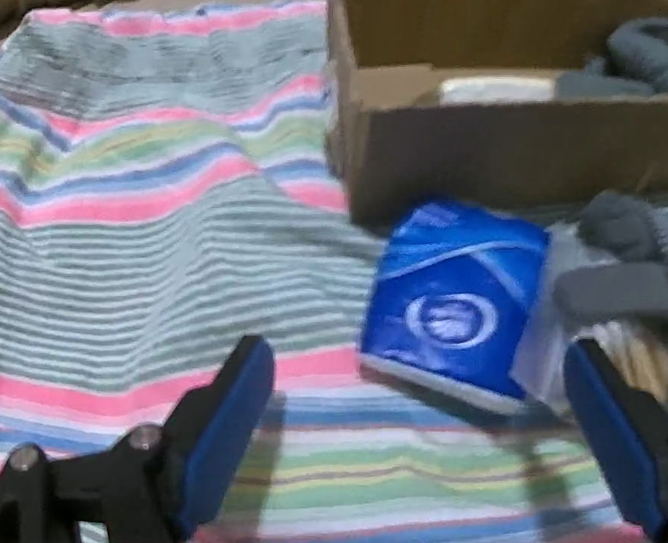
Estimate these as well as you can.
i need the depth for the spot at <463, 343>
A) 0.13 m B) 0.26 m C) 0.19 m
A

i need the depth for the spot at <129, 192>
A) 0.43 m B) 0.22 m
B

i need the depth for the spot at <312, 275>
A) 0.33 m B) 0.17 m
B

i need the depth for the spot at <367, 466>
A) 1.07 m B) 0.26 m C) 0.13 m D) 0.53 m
C

